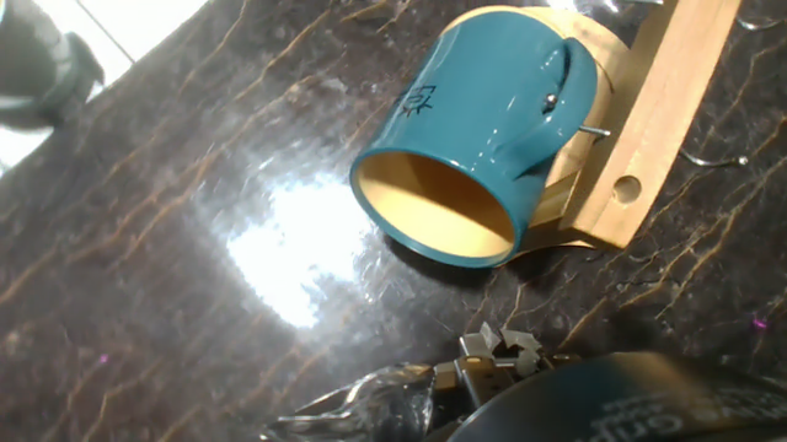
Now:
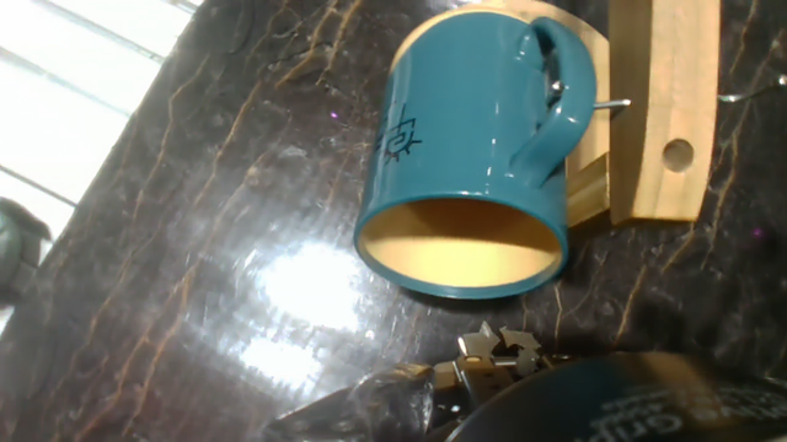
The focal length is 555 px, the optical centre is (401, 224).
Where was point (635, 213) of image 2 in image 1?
[575, 223]
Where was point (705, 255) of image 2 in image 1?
[663, 308]
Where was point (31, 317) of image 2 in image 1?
[64, 144]
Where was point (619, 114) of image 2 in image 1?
[599, 141]
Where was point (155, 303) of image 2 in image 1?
[171, 170]
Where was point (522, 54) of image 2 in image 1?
[546, 65]
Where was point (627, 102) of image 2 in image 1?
[607, 133]
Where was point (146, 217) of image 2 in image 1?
[190, 95]
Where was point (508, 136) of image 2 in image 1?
[506, 130]
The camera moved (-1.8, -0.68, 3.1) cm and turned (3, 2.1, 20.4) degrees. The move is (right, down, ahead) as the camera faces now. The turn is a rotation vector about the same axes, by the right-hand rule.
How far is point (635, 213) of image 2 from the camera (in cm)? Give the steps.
In image 1: (575, 223)
Lens distortion: small
Without the rotation = (575, 223) rotated by (-3, -2.1, -20.4) degrees = (547, 195)
Disparity in x = 547 - 635 = -88 px
Pixels from centre = 547 - 401 = 146 px
Depth = (focal length × move right - pixels from centre × move ahead) / disparity = (555 × (-1.8) - 146 × 3.1) / (-88) = (-999 - 452.6) / (-88) = -1451.6 / (-88) = 16.5 cm
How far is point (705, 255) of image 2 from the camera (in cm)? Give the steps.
In image 1: (663, 308)
Lens distortion: small
Without the rotation = (663, 308) rotated by (-3, -2.1, -20.4) degrees = (658, 243)
Disparity in x = 658 - 705 = -47 px
Pixels from centre = 658 - 401 = 257 px
Depth = (focal length × move right - pixels from centre × move ahead) / disparity = (555 × (-1.8) - 257 × 3.1) / (-47) = (-999 - 796.7) / (-47) = -1795.7 / (-47) = 38.2 cm
